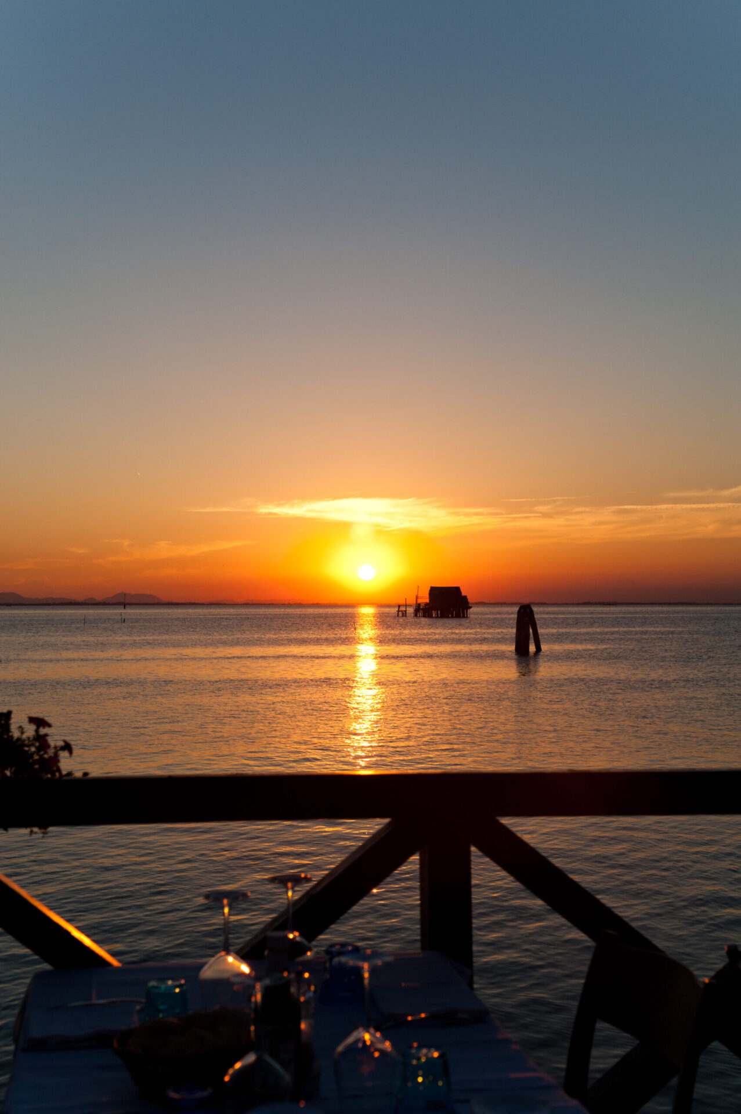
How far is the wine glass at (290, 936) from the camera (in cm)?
225.2
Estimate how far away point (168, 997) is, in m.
1.923
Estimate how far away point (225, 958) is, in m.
2.094
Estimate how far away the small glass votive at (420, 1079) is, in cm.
156.0
